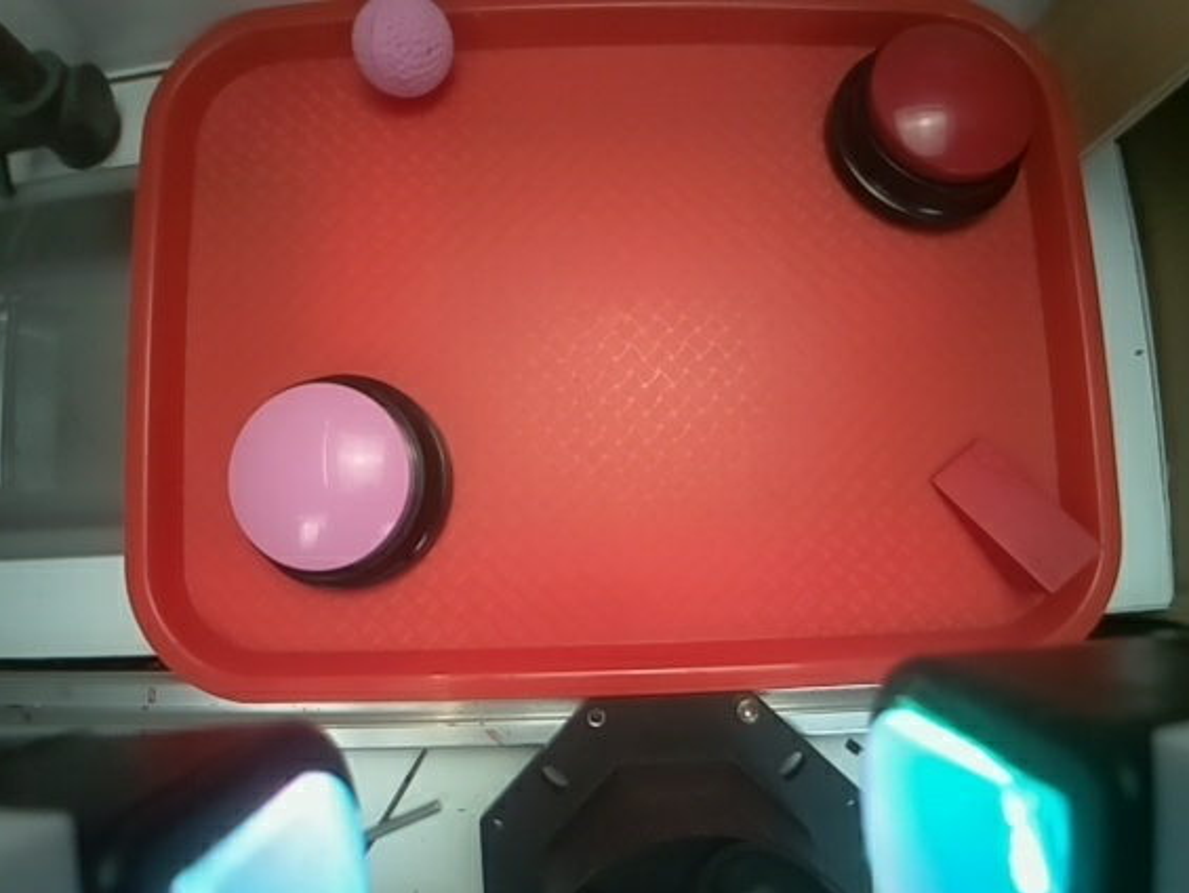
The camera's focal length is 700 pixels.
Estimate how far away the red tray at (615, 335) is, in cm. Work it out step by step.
Real span ≈ 41.4 cm
Edge pixels: (132, 353), (1100, 338)
Apparent span = √((1100 − 132)² + (353 − 338)²) = 968 px
Depth = focal length × real span ÷ apparent span = 700 × 41.4 ÷ 968 = 29.9 cm
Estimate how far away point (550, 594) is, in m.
0.291
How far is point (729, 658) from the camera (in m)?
0.282
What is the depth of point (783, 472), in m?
0.295
